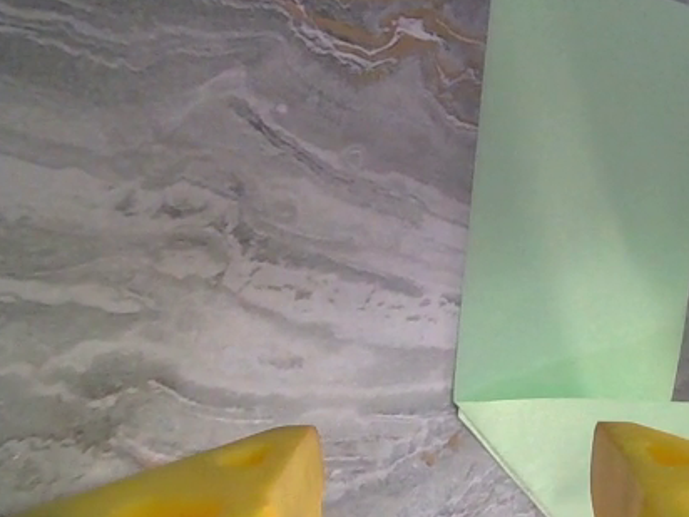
Q1. From the end effector's own viewpoint, up or down to point at the paper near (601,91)? Return JSON.
A1. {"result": "up"}

Q2. Lateral offset, tool tip to the paper, in cm? No need to be exact. Return JSON. Positive means right.
A2. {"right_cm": 4}

Q3. how far do the fingers have to go forward to get to the paper
Report lengths in cm. No need to be exact. Return JSON.
A3. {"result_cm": 10}

